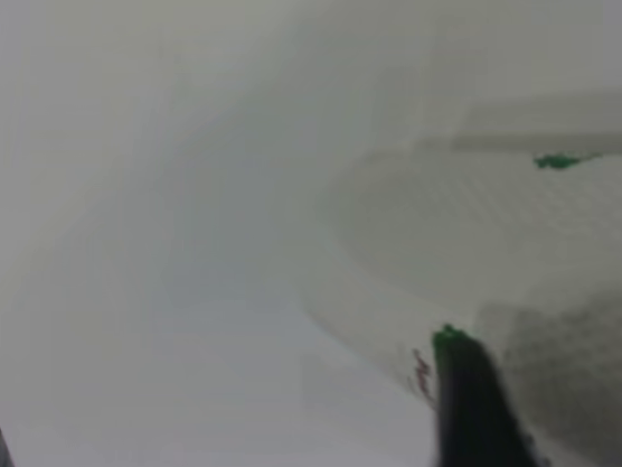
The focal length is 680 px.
Operator: What depth would a depth sensor at the camera report for the spot at (103,437) in m? Round it. Return JSON.
Robot: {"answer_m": 0.41}
Operator: Which of the spot at (270,159) or the spot at (420,430) is the shorter distance from the camera? Return JSON.
Robot: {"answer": "spot at (420,430)"}
Operator: Distance from the spot at (175,398) to the spot at (270,159) in m? Round it. Return JSON.
Robot: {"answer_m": 0.15}
Operator: Quick one: depth of the spot at (175,398) in m? Round it. Return JSON.
Robot: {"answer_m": 0.35}
